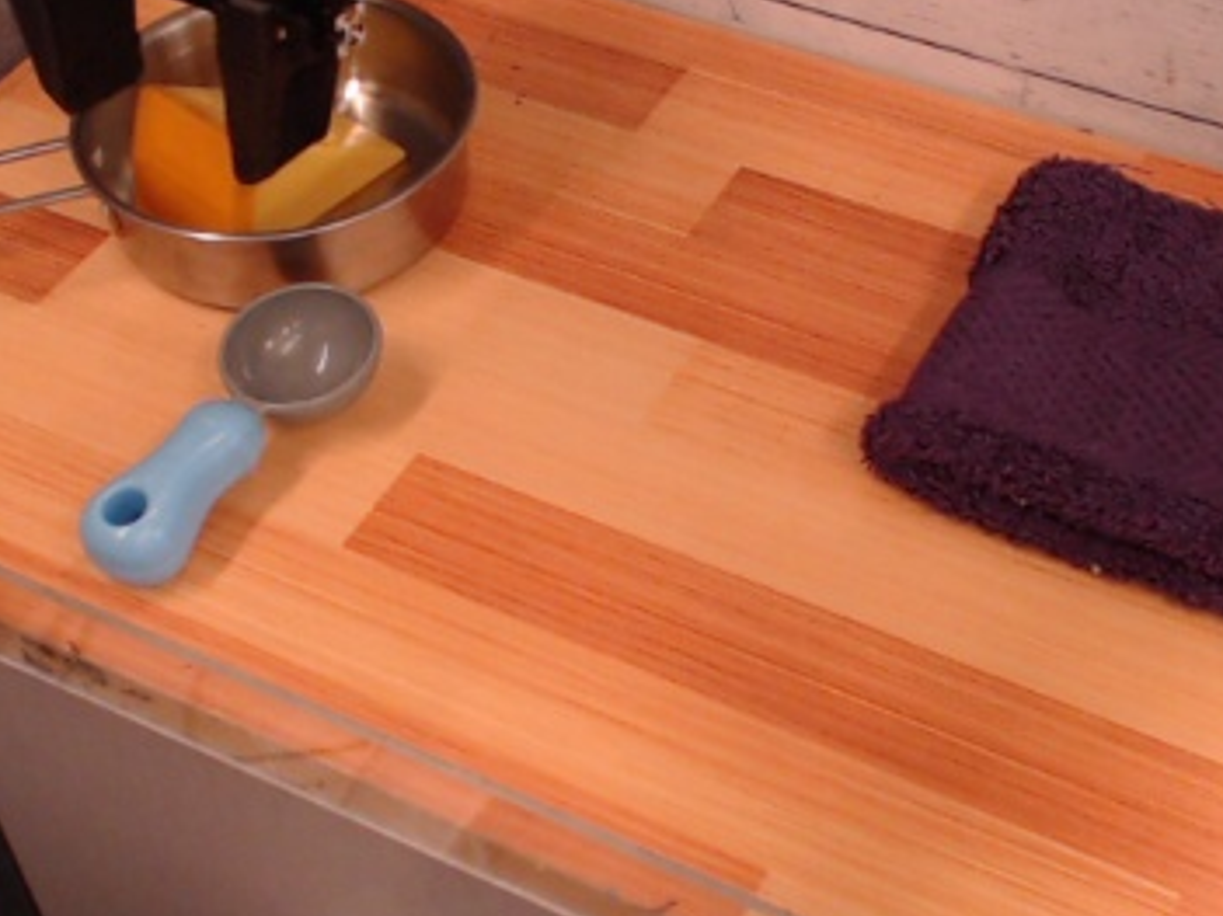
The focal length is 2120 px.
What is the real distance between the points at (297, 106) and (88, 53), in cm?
5.7
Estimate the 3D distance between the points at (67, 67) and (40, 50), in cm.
0.8
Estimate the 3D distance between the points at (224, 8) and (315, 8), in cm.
1.9
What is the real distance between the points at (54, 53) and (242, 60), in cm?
6.1
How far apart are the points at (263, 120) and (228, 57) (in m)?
0.016
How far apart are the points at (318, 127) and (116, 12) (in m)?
0.060
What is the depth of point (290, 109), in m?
0.489
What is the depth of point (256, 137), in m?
0.477
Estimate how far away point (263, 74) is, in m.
0.463
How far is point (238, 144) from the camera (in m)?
0.482
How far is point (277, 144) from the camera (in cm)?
48.0
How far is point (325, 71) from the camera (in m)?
0.488
